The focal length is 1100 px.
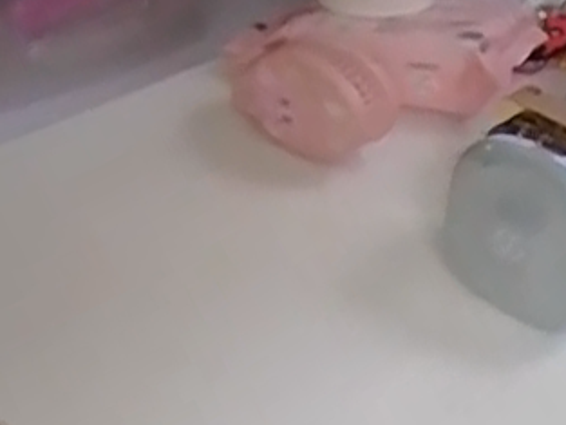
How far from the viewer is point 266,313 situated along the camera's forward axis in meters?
0.477

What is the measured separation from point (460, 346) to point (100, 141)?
0.696ft

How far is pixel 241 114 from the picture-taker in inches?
21.66

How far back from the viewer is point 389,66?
530mm

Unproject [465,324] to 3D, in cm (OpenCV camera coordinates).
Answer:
(7.4, 4.6, 44.5)

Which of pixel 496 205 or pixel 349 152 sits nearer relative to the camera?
pixel 496 205

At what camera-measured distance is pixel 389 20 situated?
56.2 centimetres

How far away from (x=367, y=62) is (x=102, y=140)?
0.442 feet

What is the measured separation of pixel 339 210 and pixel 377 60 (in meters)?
0.084

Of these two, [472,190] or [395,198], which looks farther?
[395,198]

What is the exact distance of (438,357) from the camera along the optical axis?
44.4 centimetres

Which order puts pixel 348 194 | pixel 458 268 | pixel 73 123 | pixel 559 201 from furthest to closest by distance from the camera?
pixel 73 123 > pixel 348 194 > pixel 458 268 > pixel 559 201

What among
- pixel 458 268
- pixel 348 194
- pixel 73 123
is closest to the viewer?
pixel 458 268

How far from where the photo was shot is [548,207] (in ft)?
1.331

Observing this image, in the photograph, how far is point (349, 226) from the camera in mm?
489

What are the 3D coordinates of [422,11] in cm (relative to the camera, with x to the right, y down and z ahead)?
(7.2, -10.5, 56.8)

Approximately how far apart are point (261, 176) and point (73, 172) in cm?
9.6

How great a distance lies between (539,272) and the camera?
41.8 centimetres

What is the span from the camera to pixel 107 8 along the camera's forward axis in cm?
65.7

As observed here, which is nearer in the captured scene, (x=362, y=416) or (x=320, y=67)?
(x=362, y=416)

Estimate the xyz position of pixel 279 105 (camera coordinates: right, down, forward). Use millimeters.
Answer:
(-2, -50, 518)

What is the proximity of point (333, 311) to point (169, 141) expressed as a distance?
0.439ft

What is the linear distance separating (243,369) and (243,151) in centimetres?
12.2
